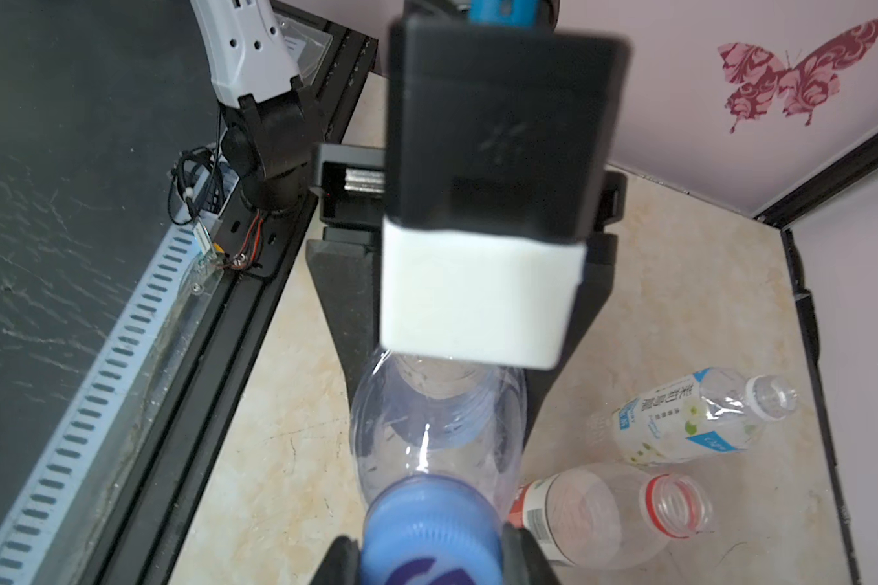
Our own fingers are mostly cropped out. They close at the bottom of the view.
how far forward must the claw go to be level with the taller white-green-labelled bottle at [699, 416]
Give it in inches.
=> 8.1
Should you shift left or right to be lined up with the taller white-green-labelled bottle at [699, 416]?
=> right
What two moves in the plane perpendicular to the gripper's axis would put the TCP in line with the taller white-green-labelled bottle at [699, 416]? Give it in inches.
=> right 8.2 and down 5.2
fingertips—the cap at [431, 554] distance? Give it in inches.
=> 0.5
